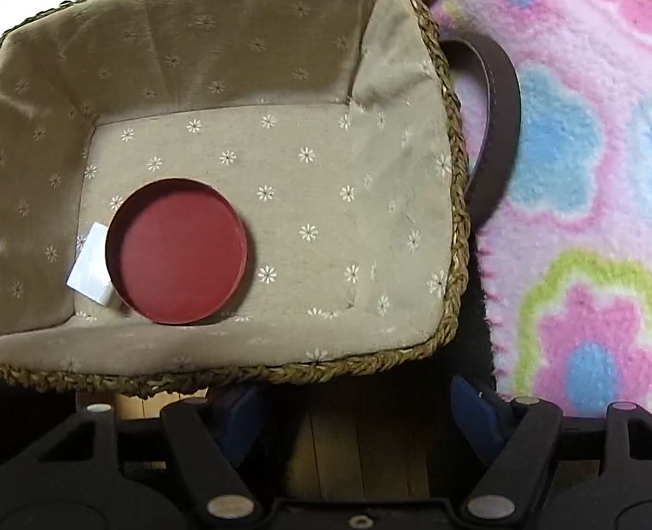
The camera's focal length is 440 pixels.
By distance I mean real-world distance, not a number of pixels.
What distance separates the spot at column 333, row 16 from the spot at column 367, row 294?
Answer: Approximately 14.3 centimeters
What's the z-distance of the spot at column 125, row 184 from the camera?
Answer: Approximately 24.9 centimeters
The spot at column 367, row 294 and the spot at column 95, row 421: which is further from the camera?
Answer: The spot at column 367, row 294
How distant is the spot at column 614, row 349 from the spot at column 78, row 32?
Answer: Approximately 28.1 centimeters
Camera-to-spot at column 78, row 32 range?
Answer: Approximately 19.1 centimeters
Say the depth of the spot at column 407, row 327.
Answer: Approximately 15.3 centimeters
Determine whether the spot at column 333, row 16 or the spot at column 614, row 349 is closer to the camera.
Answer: The spot at column 614, row 349
